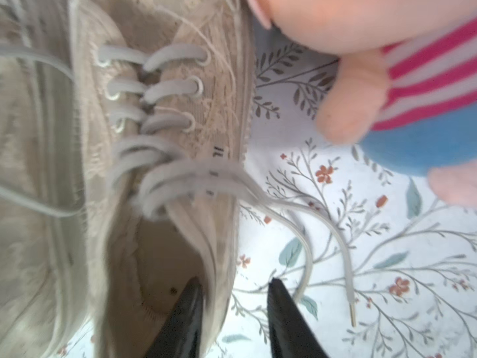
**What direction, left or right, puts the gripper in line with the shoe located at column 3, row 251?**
left

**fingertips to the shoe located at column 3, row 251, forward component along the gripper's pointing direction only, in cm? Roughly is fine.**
1 cm

